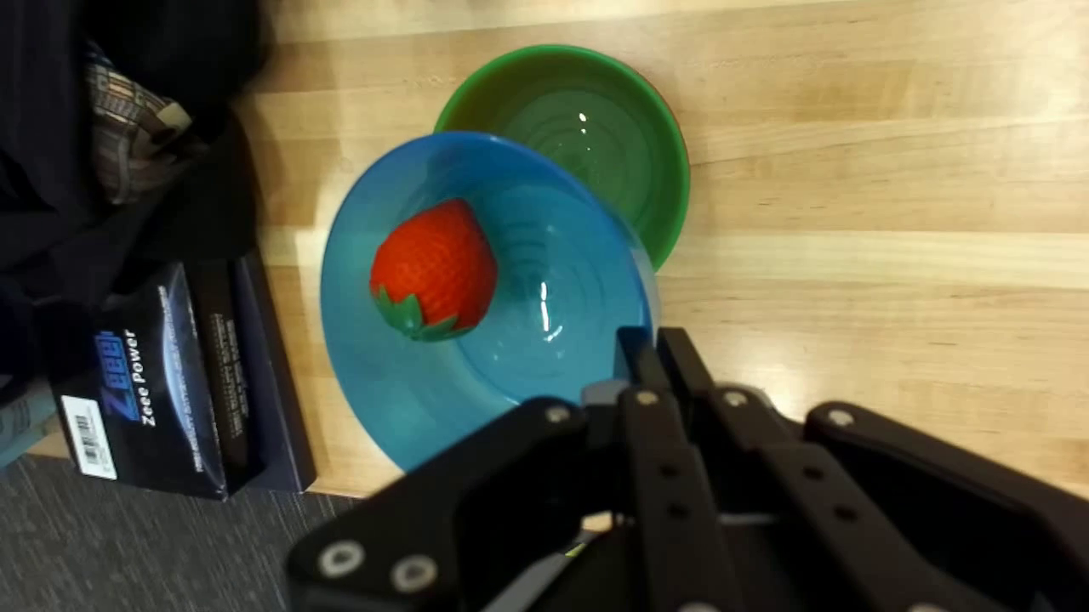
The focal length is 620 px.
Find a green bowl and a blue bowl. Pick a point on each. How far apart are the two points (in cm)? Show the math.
Green bowl: at (595, 144), depth ≈ 32.1 cm
Blue bowl: at (544, 246), depth ≈ 22.1 cm
Offset in the image plane ≈ 6.7 cm
Depth offset = 32.1 − 22.1 = 10.0 cm
Total distance = √(offset in the image plane² + depth offset²) = √(6.7² + 10.0²) = 12.0 cm
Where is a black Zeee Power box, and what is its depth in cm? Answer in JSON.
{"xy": [145, 382], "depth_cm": 39.2}
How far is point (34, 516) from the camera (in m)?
2.313
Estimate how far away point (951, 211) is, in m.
0.298
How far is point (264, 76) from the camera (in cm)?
36.7
